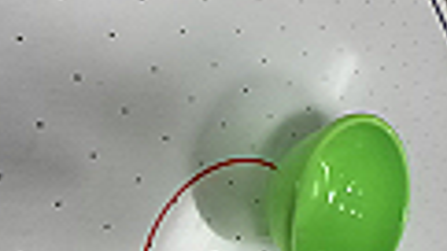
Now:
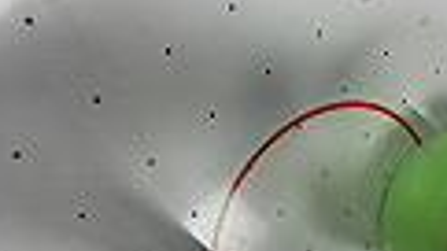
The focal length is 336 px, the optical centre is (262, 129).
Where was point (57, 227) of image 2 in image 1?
out of view
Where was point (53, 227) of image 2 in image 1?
out of view
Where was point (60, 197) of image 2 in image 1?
out of view
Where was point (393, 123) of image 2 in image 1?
[249, 164]
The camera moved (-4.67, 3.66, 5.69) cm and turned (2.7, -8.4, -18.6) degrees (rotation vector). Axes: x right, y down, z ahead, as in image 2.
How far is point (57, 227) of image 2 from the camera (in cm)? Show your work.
In image 1: out of view, so can't triangulate
Depth ≈ 10.4 cm
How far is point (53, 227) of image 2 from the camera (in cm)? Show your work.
In image 1: out of view, so can't triangulate
Depth ≈ 10.3 cm
